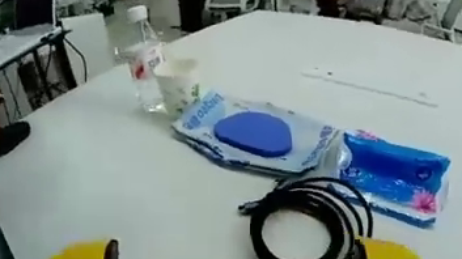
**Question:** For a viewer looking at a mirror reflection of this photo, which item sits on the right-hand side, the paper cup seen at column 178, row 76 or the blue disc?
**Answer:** the paper cup

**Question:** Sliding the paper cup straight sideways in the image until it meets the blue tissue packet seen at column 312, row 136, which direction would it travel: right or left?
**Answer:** right

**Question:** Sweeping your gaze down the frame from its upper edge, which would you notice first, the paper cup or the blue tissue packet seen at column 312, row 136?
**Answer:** the paper cup

